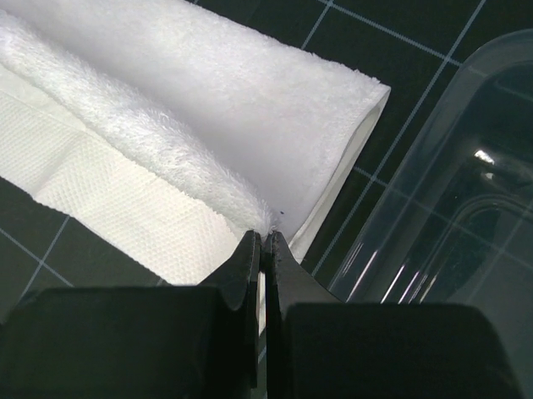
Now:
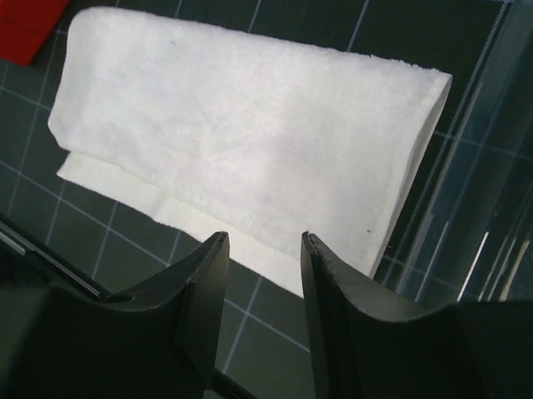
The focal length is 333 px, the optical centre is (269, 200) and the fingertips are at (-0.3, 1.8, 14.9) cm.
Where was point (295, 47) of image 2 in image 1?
[233, 26]
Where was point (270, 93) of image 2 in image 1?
[194, 65]
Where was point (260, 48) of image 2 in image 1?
[193, 17]
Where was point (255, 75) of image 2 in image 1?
[182, 43]
